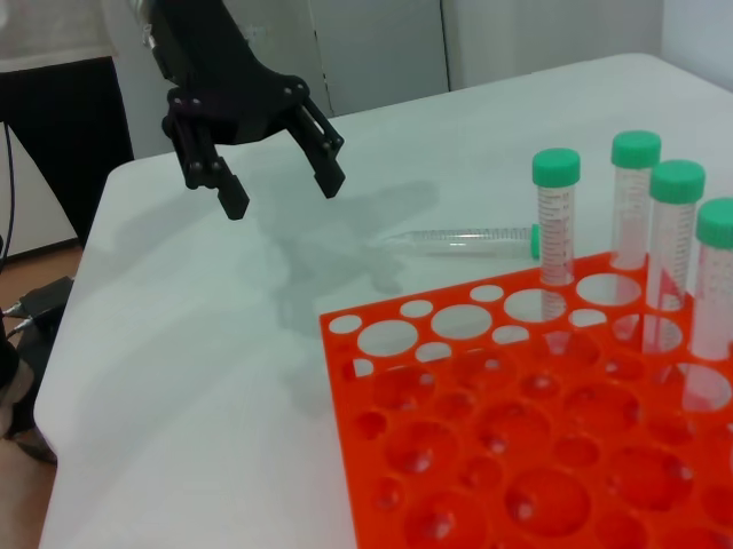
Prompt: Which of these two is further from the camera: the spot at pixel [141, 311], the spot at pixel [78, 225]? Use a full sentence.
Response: Between the spot at pixel [141, 311] and the spot at pixel [78, 225], the one lying at greater depth is the spot at pixel [78, 225].

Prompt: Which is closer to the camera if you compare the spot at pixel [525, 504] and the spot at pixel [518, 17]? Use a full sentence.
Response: Of the spot at pixel [525, 504] and the spot at pixel [518, 17], the camera is closer to the spot at pixel [525, 504].

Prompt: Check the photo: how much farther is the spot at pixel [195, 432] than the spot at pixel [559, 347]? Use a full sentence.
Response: Along the depth axis, the spot at pixel [195, 432] lies beyond the spot at pixel [559, 347] by 6.4 cm.

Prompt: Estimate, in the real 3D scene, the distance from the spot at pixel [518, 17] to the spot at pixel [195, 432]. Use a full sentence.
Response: Between the spot at pixel [518, 17] and the spot at pixel [195, 432], the distance is 111.7 cm.

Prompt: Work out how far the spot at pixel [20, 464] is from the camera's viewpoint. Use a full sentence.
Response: The range from the camera to the spot at pixel [20, 464] is 155.1 cm.

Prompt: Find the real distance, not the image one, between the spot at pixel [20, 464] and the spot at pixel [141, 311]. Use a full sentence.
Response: The 3D distance between the spot at pixel [20, 464] and the spot at pixel [141, 311] comes to 128.0 cm.

